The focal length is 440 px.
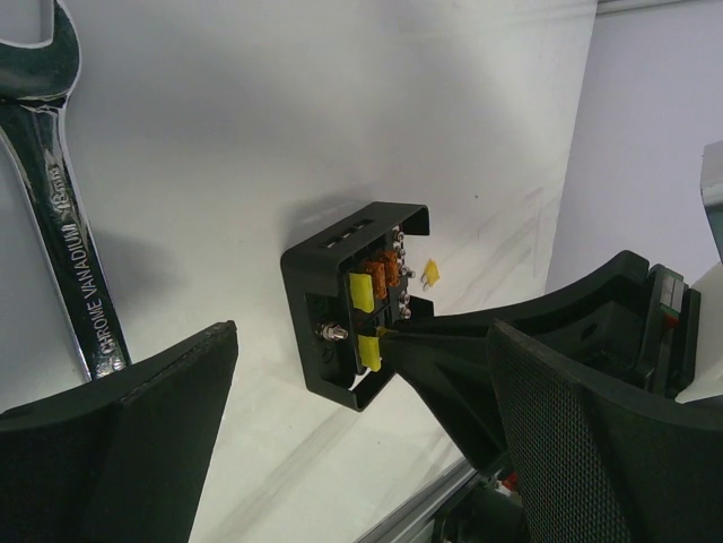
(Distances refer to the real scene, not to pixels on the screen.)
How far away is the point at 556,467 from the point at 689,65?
2.676 feet

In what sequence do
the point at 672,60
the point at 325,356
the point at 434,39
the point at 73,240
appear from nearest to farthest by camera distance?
the point at 73,240 < the point at 325,356 < the point at 434,39 < the point at 672,60

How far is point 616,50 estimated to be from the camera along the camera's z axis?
724 mm

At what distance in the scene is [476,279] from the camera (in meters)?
0.435

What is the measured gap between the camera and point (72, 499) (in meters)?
0.068

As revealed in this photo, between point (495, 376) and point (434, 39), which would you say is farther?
point (434, 39)

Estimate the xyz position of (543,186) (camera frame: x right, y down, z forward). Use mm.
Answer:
(247, -118, 595)

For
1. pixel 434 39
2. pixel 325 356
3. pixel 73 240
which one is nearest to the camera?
pixel 73 240

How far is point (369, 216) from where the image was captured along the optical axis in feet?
0.789

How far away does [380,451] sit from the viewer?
324mm

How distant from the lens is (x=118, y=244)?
0.144m

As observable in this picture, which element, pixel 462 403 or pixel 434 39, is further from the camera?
pixel 434 39

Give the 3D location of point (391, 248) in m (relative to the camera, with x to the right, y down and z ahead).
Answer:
(0.016, -0.014, 0.238)

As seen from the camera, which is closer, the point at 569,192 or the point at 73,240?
the point at 73,240

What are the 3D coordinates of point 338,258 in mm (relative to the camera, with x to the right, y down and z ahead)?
(-10, -7, 193)

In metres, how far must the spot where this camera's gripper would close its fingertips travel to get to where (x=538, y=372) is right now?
0.066

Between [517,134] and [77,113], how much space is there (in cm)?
43.2

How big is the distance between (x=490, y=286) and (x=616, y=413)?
1.354ft

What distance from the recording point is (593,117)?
73.1cm

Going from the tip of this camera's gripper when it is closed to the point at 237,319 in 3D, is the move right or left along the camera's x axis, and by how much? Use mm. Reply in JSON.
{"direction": "left", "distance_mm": 47}

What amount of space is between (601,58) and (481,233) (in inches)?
20.89

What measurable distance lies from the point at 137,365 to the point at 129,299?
0.058 meters

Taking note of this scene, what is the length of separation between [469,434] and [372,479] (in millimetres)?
145

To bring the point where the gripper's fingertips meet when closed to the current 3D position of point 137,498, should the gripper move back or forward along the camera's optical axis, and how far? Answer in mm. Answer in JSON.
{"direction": "back", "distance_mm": 64}

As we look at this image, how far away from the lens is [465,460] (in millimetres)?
507

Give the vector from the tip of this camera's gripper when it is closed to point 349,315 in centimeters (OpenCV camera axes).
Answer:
(0.1, 0.2, 6.5)

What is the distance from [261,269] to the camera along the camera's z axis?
0.649ft
